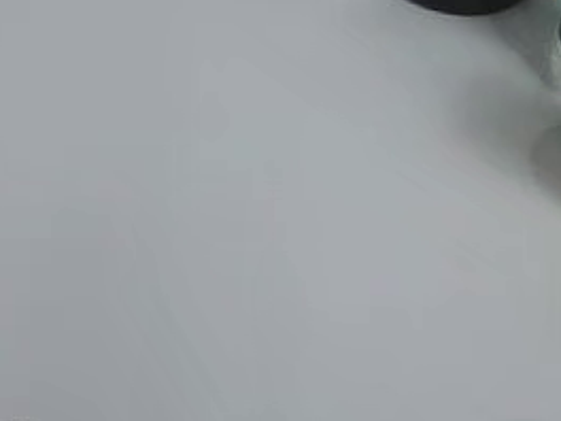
viewer distance to the spot at pixel [377, 13] (inches):
23.5
the spot at pixel [485, 149] → the spot at pixel [300, 305] length (inches):
5.5
the spot at pixel [183, 200] → the spot at pixel [379, 273] length (inches):
3.8
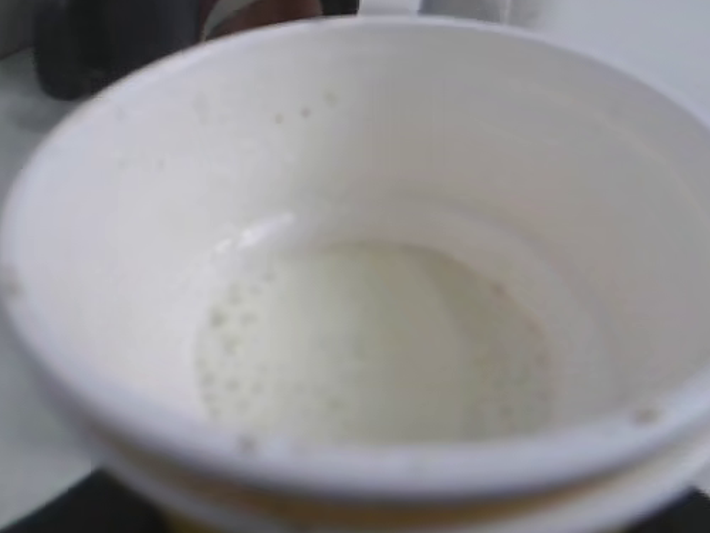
viewer distance to the spot at pixel [9, 37] (inches):
15.9
the spot at pixel [9, 37] → the spot at pixel [3, 0] length (inches):
0.9
the spot at pixel [27, 71] → the spot at pixel [315, 10] length (inches):
8.0
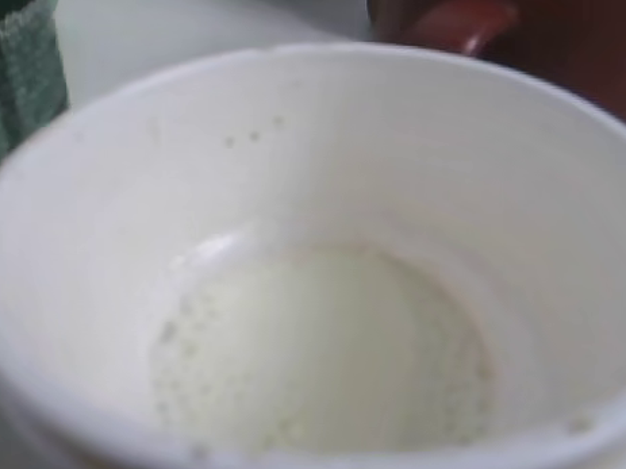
viewer distance to the spot at pixel [100, 88] (inches):
9.2
the spot at pixel [69, 69] → the spot at pixel [100, 88] length (inches):
0.7
the spot at pixel [534, 47] → the spot at pixel [177, 30] length (inches):
6.5
